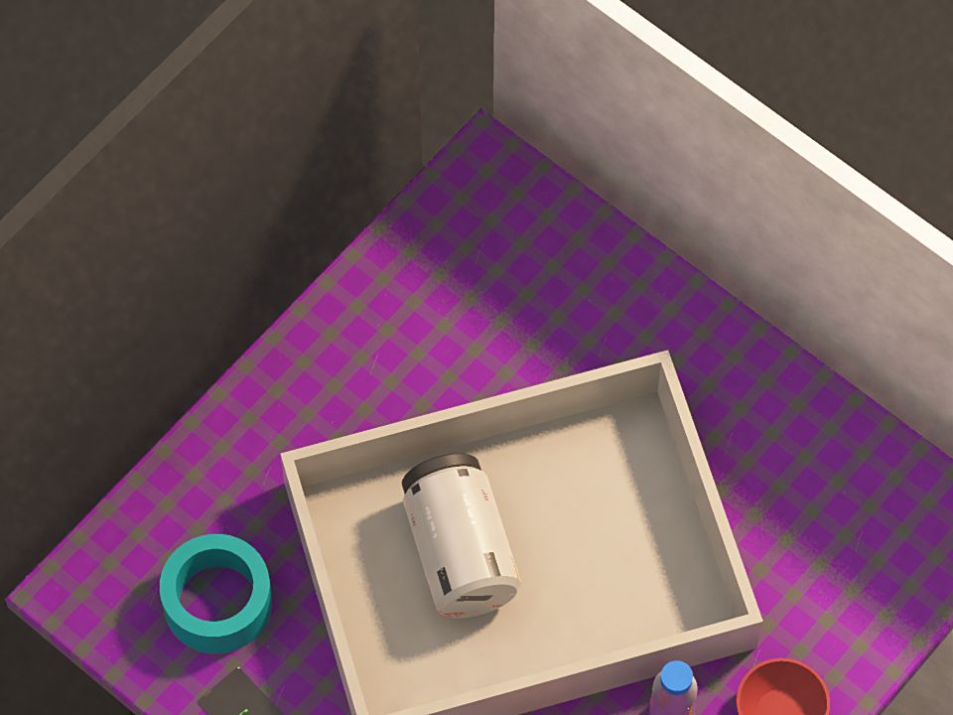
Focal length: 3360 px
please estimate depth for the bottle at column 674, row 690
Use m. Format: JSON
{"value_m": 3.16}

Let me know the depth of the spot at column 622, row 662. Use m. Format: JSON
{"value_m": 3.22}

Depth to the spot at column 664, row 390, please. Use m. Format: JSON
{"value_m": 3.37}

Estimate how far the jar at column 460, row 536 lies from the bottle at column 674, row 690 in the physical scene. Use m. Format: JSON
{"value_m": 0.26}

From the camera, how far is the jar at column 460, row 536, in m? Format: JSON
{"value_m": 3.25}

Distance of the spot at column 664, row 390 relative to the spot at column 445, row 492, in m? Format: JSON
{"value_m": 0.26}

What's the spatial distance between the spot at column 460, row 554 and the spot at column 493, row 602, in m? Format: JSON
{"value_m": 0.07}

